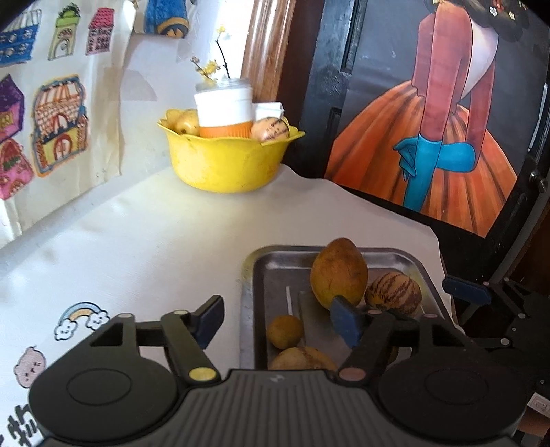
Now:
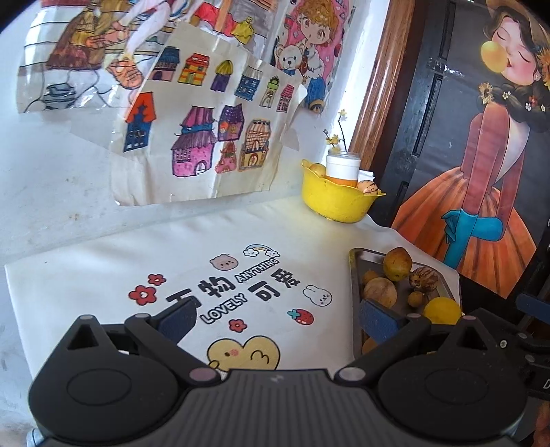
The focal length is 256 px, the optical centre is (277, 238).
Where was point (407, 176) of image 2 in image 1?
[338, 101]
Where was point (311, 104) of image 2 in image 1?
[160, 26]
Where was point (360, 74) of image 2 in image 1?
out of view
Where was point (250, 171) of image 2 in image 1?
[66, 164]
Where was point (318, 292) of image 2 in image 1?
hidden
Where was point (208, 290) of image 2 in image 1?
[18, 433]
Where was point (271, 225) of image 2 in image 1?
[112, 242]
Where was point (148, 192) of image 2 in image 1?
out of view
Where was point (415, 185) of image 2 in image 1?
[351, 111]
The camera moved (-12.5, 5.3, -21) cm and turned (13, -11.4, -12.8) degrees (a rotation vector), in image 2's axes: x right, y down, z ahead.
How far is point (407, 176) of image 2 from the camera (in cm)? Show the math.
In image 1: (338, 101)
Lens distortion: too large to triangulate
Estimated depth ≈ 78.2 cm
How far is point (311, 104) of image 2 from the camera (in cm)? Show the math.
In image 1: (160, 26)
Lens distortion: too large to triangulate
Estimated depth ≈ 53.5 cm
